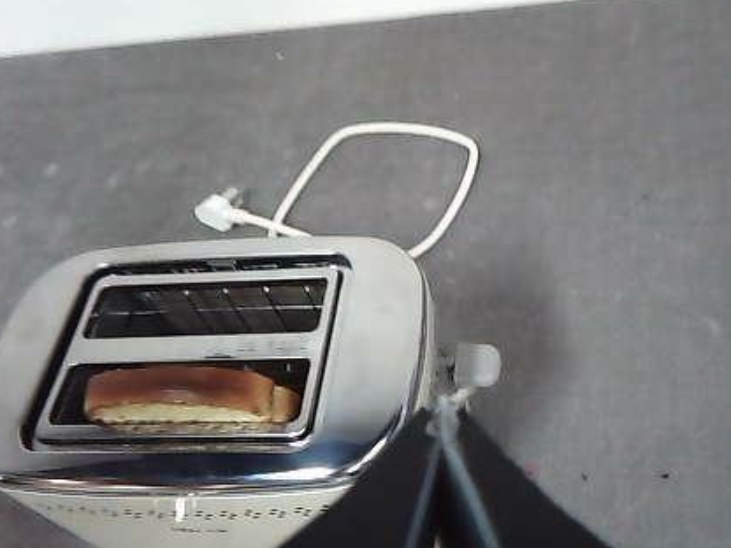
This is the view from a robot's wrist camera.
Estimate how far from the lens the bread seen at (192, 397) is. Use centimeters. Estimated at 36.6 centimeters.
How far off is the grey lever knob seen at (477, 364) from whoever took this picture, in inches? Somewhere near 17.5 inches.
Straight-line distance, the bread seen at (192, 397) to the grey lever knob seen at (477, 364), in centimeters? 15.5 centimeters or so.
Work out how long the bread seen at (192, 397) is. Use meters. It comes to about 0.099 meters.
